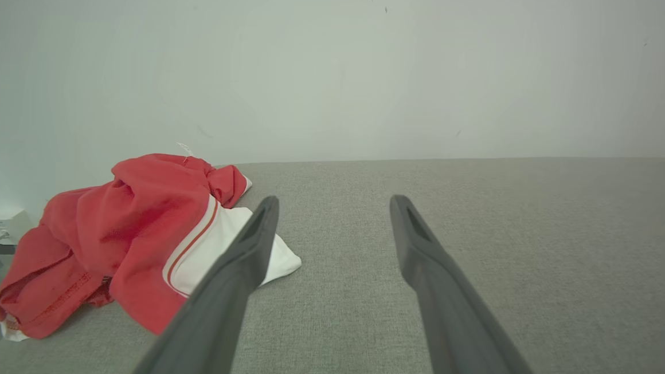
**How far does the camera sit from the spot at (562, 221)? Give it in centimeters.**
About 30.8 centimeters.

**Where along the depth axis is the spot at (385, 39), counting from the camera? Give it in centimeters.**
About 55.5 centimeters.

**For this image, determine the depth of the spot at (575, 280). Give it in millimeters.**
About 239 millimeters.

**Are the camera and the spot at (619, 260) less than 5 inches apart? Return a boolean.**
False

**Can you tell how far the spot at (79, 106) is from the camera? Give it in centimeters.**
About 59.4 centimeters.

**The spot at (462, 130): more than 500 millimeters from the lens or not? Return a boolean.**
True

